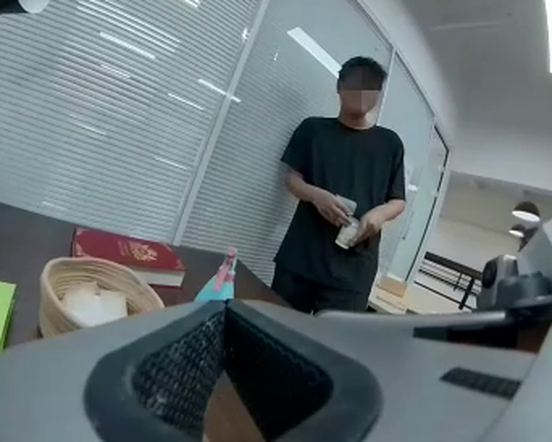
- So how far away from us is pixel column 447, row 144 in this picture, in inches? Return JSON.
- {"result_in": 109.0}
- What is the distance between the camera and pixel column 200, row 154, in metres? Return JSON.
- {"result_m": 0.880}
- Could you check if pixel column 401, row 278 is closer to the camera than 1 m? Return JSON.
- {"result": false}
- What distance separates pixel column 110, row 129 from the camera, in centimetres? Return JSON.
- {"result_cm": 64.2}
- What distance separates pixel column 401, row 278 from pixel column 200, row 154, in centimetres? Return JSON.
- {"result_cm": 283.8}
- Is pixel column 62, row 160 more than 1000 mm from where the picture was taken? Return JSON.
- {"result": false}
